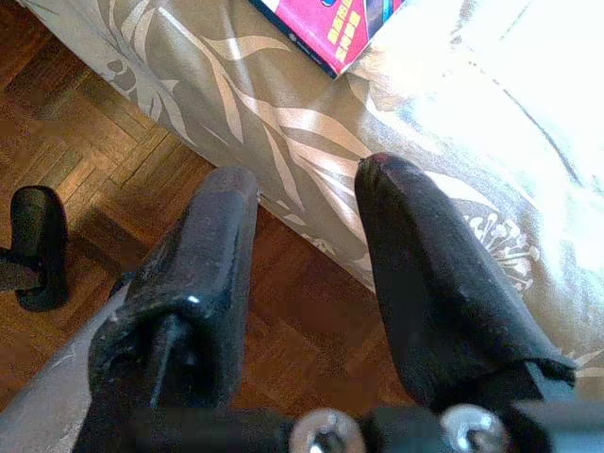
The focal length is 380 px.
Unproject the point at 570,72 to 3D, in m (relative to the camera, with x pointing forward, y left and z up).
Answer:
(0.247, -0.178, 0.100)

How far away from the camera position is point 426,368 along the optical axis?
2.62 inches

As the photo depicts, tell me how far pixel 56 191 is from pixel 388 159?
700mm

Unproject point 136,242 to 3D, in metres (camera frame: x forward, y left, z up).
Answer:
(0.657, 0.281, -0.030)

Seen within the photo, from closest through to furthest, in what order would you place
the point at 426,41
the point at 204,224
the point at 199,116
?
the point at 204,224, the point at 426,41, the point at 199,116

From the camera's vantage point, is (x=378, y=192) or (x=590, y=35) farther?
(x=590, y=35)

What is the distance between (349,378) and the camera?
0.73m

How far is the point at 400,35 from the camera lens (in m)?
0.23

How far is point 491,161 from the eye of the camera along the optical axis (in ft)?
0.81

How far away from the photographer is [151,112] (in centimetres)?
38.1

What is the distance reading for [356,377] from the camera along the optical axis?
727 mm

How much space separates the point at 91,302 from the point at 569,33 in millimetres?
730

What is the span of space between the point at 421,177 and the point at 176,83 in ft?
0.85

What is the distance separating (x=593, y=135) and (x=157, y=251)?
30.0 cm

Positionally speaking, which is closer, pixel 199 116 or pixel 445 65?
pixel 445 65

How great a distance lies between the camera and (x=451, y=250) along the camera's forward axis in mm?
62

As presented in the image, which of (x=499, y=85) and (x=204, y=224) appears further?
(x=499, y=85)

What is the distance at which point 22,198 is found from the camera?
60.3cm

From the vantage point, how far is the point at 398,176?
7.9cm

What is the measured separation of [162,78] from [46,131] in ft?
1.47

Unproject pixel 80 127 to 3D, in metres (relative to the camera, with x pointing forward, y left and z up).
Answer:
(0.626, 0.360, 0.159)

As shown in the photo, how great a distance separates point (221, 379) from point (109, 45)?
34.9 cm

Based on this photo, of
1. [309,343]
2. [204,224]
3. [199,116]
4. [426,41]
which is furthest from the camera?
[309,343]
